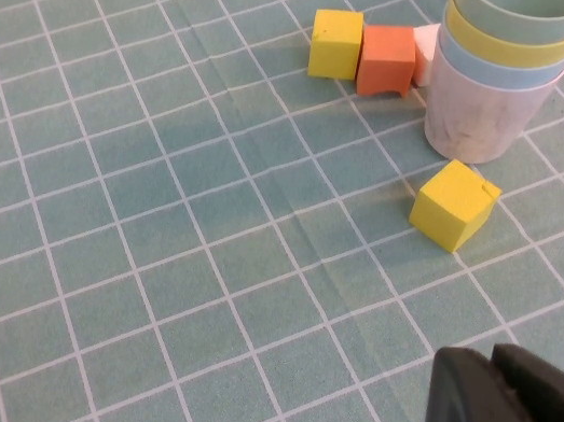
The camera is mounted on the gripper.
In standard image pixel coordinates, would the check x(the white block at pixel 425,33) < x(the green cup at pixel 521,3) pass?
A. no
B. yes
B.
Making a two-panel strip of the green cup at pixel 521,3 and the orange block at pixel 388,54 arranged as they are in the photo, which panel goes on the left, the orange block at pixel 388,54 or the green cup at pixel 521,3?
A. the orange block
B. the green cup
A.
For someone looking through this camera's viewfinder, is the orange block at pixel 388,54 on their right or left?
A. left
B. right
B.
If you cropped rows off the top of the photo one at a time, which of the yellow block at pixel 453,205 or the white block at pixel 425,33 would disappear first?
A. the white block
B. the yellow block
A.
